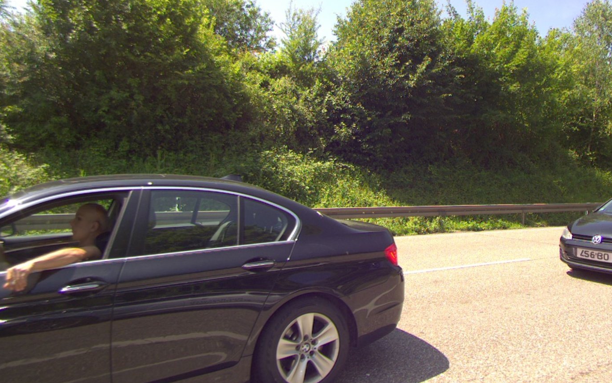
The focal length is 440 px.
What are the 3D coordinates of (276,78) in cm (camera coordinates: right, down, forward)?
(-109, -417, 1680)

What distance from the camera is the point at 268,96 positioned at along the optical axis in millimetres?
17289

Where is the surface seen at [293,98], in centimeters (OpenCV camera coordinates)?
(-46, -341, 1658)

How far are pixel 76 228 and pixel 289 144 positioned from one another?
497 inches

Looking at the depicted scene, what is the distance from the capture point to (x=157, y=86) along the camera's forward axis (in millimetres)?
13670

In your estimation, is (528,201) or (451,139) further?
(451,139)

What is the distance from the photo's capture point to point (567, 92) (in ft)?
72.3

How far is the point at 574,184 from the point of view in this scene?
19.9m

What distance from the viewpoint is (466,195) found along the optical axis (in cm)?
1674

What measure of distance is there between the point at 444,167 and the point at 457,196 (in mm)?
1425

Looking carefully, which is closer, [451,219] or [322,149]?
[451,219]

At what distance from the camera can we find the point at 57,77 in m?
12.7

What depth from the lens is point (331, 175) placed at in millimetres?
15063

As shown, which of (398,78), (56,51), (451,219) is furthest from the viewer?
(398,78)

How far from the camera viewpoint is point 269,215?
129 inches

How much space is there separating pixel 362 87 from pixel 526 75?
8.24 m

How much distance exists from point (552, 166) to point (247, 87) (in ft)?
51.8

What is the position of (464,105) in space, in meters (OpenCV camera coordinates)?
(6.71, -3.49, 17.80)

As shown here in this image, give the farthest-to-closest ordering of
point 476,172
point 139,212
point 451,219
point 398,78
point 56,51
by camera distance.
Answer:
point 476,172, point 398,78, point 451,219, point 56,51, point 139,212

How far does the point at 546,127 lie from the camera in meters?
20.6

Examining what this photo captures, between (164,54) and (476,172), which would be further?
(476,172)

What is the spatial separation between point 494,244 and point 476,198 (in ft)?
24.4

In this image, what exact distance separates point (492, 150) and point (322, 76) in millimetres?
8451
